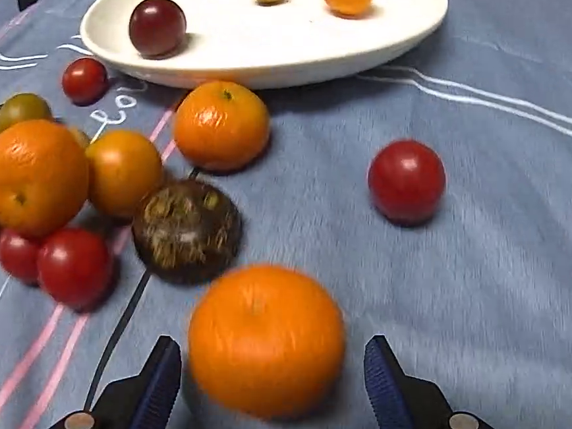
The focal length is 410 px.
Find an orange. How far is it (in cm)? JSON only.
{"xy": [265, 333], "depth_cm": 10.1}
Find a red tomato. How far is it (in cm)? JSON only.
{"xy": [404, 178], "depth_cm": 14.0}
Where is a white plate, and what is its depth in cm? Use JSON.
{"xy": [284, 44], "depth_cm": 23.7}
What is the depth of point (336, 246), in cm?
15.5
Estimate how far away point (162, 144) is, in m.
0.198
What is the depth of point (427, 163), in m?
0.139
